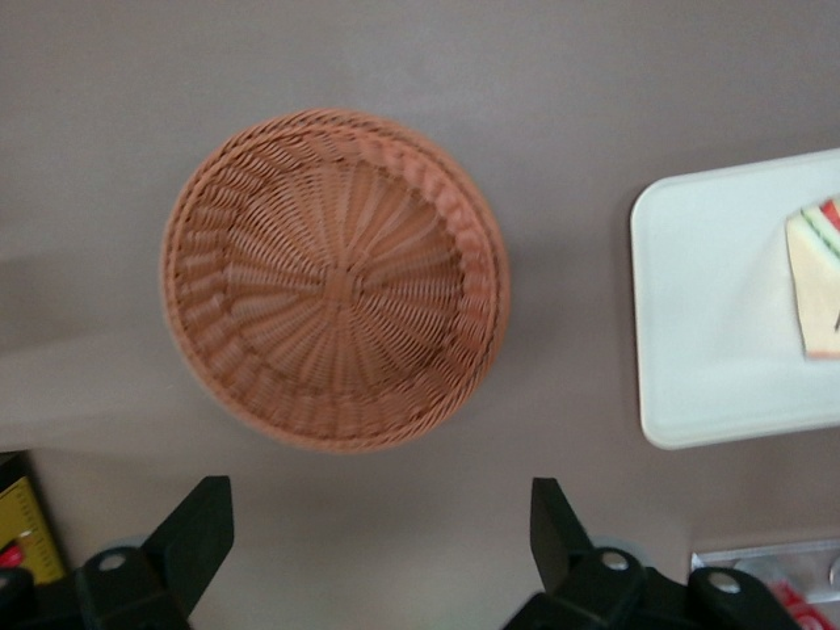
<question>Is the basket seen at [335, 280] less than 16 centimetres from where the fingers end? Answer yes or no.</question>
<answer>No</answer>
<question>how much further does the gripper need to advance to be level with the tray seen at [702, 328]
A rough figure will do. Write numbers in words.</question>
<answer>Thirty-two centimetres</answer>
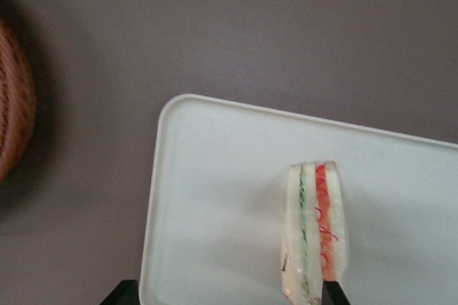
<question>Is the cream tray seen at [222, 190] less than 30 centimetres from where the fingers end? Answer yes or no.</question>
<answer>Yes</answer>
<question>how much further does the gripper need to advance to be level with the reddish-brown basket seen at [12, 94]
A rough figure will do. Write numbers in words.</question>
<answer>Fourteen centimetres</answer>
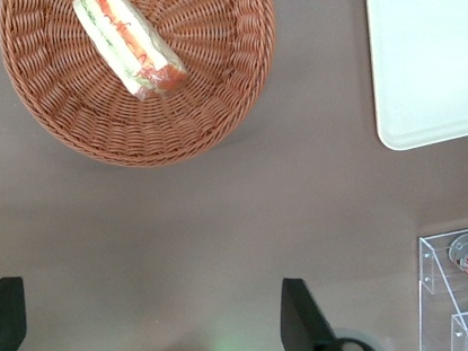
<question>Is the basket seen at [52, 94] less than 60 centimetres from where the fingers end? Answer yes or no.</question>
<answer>Yes</answer>
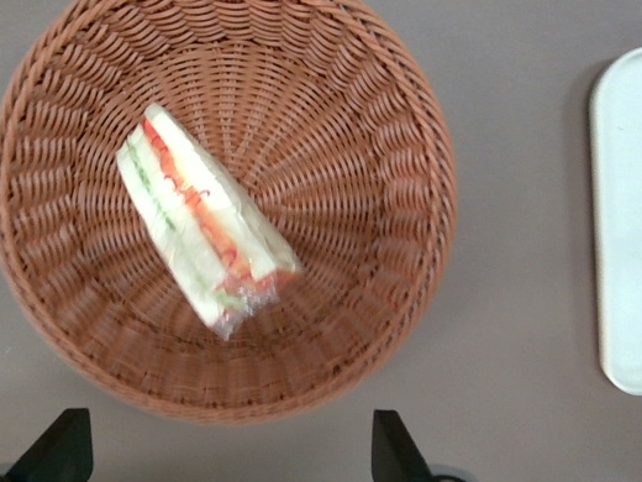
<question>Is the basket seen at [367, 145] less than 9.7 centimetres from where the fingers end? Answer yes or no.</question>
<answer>No</answer>
